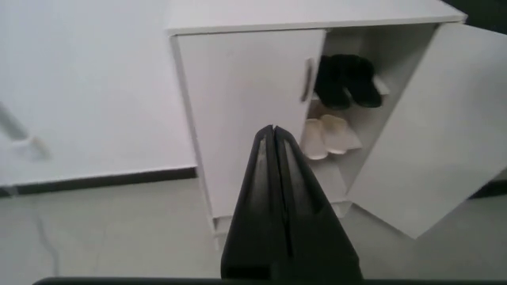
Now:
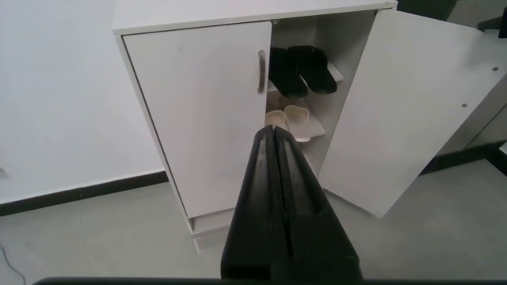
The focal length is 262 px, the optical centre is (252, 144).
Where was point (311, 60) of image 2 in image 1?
[356, 71]
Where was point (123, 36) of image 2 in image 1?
[176, 35]
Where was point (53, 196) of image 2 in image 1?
[88, 180]
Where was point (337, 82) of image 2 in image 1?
[382, 96]
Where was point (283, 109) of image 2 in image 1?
[319, 118]
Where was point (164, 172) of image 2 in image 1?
[195, 169]
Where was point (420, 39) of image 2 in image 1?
[487, 58]
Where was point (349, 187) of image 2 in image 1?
[382, 206]
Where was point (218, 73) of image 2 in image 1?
[263, 78]
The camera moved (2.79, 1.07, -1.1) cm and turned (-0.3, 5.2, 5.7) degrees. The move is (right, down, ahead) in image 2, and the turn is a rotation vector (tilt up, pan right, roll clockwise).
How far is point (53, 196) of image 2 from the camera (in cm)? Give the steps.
Match in image 1: (88, 180)
Lens distortion: small
With the camera's turn undone = (88, 180) rotated by (0.3, -5.2, -5.7) degrees = (58, 199)
Shift in x = 58 - 53 = 5 px, too small to triangulate
Estimated depth ≈ 99.8 cm
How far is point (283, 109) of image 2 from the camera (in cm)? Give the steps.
Match in image 1: (319, 118)
Lens distortion: small
With the camera's turn undone = (319, 118) rotated by (0.3, -5.2, -5.7) degrees = (291, 112)
Shift in x = 291 - 283 = 8 px, too small to triangulate
Estimated depth ≈ 91.1 cm
